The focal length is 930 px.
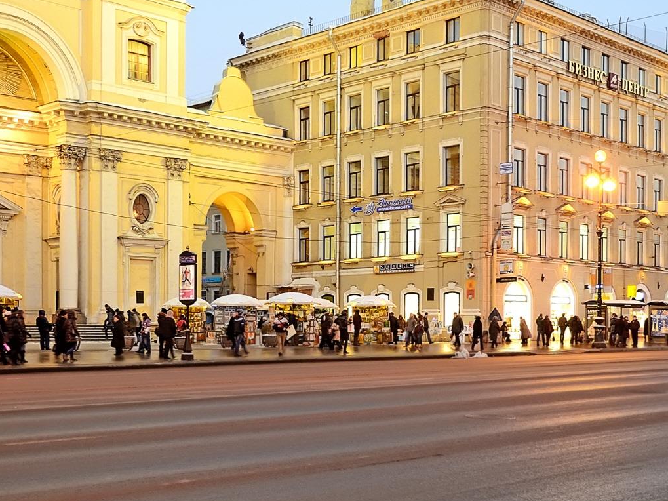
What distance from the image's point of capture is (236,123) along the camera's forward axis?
168 ft

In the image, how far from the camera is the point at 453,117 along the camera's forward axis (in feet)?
159

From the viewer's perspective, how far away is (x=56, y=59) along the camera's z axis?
43.3 m

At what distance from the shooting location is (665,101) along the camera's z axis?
59.3m

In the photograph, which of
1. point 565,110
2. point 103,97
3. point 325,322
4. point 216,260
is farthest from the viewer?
point 216,260

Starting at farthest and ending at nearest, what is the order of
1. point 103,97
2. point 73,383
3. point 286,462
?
point 103,97 → point 73,383 → point 286,462

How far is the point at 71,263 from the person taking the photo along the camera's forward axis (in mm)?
42808

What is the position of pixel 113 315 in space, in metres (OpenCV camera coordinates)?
(-8.95, 2.62, 37.31)

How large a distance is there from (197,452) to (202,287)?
181 ft

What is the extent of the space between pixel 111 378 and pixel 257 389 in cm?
532

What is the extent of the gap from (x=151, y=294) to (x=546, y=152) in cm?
2231

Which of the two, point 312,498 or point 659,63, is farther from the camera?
point 659,63

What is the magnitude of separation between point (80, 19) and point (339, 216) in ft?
59.0

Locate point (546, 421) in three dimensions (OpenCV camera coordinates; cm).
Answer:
(279, 226, 1215)

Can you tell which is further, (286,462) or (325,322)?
(325,322)

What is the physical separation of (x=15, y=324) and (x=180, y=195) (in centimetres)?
2105

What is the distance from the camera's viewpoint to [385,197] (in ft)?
170

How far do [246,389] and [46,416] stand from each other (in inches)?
224

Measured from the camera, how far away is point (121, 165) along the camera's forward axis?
43.8 m

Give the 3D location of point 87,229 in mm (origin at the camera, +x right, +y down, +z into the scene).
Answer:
(-11401, -971, 42832)

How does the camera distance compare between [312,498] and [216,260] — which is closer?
[312,498]

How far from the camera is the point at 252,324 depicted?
41923mm

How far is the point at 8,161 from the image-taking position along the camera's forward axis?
1777 inches
